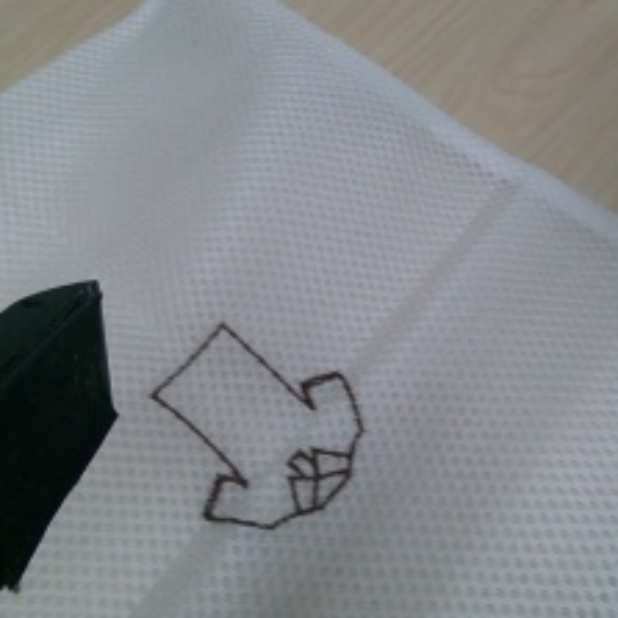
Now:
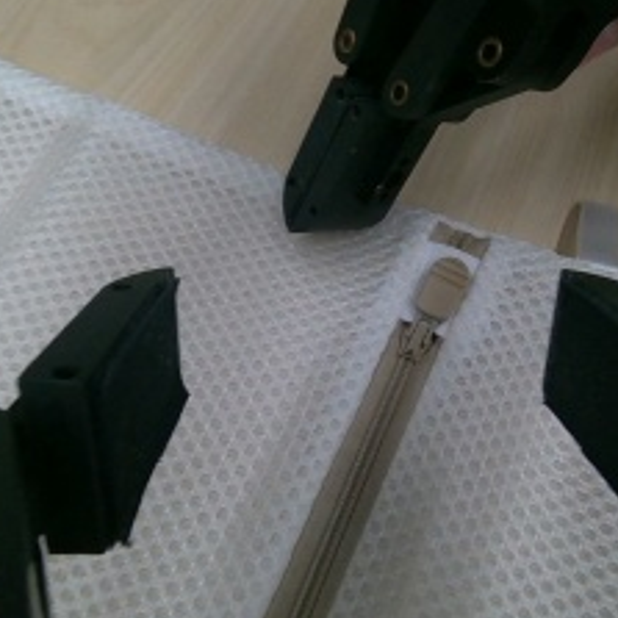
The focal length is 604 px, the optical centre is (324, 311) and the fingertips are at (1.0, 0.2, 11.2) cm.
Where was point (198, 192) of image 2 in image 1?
[596, 246]
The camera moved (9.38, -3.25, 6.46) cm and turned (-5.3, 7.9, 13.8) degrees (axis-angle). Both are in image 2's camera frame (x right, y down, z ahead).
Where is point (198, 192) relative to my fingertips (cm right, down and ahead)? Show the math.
Match in image 1: (596, 246)
Lens distortion: small
Without the rotation = (596, 246) rotated by (5.3, -7.9, -13.8) degrees = (477, 142)
Parallax in x = 477 - 198 = 279 px
Pixels from centre = 477 - 324 = 153 px
Depth = (focal length · move right - pixels from centre · move ahead) / parallax = (604 · 9.38 - 153 · 6.46) / 279 = (5665.52 - 988.38) / 279 = 4677.14 / 279 = 16.8 cm
Right of the camera = (x - centre x) · depth / focal length = (198 - 324) · 16.8 / 604 = -3.5 cm
Down from the camera = (y - centre y) · depth / focal length = (192 - 311) · 16.8 / 604 = -3.3 cm
From the fingertips = (right, down, depth) - fingertips = (-3.5, -3.3, 16.8) - (1.0, 0.2, 11.2) = (-4.5, -3.5, 5.6) cm
Between the fingers? no
